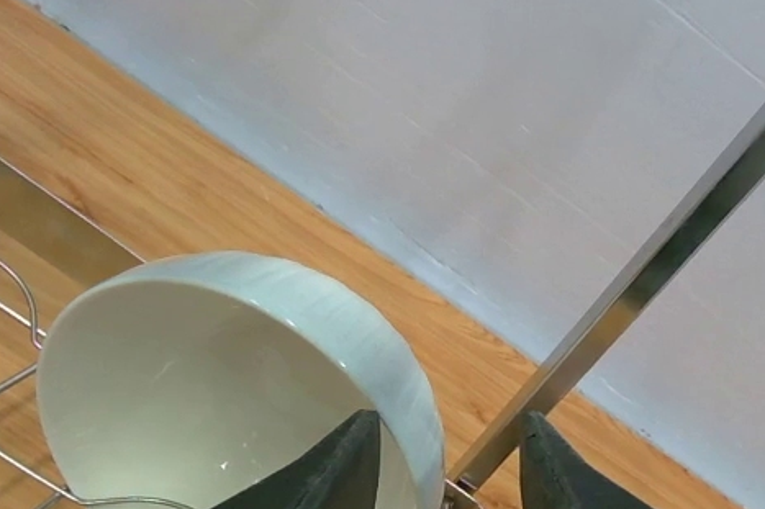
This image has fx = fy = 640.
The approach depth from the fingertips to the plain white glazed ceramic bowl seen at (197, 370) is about 3.2 cm.
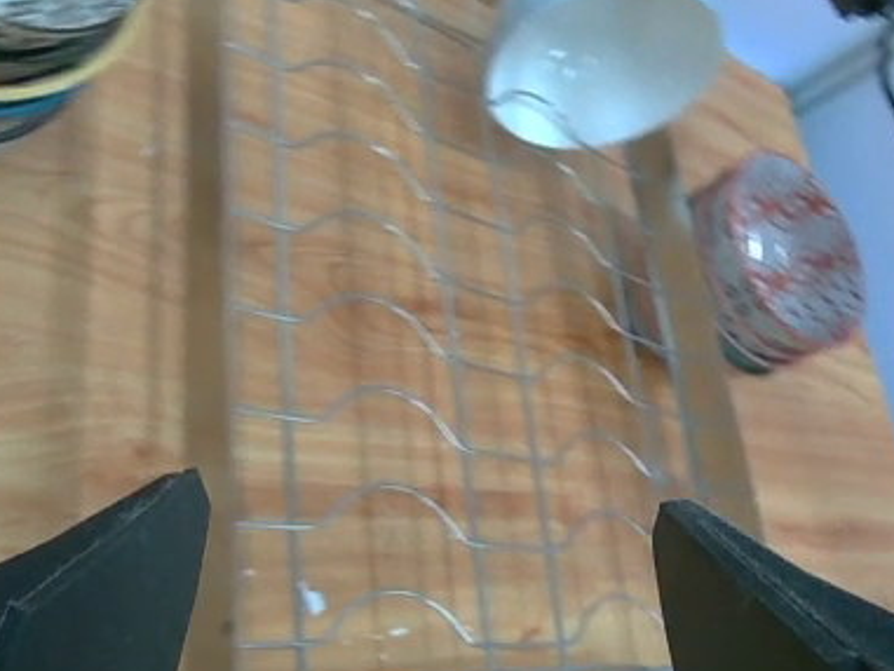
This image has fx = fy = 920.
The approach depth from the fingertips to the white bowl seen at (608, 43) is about 34.6 cm.
